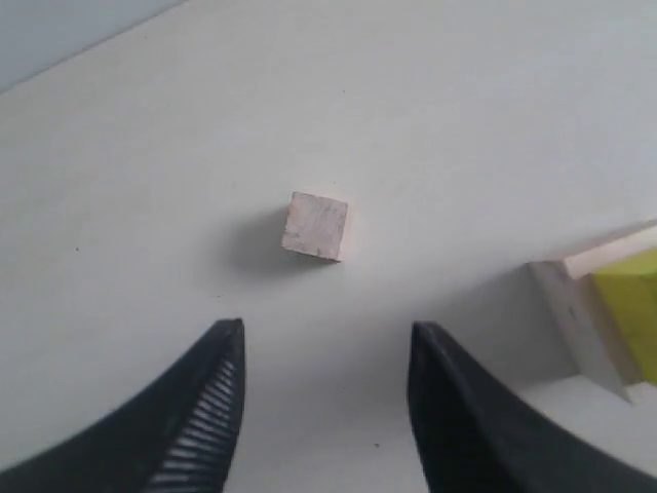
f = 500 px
I need to know whether the yellow cube near (x=626, y=282) is less than 30 centimetres from the hand's fingertips. yep
Distance of the small pale wooden cube near (x=313, y=233) from the lens? Roughly is fine. 32 centimetres
The gripper needs to line up with the small pale wooden cube near (x=313, y=233); what side-to-side move does that take? Roughly is fine. left 1 centimetre
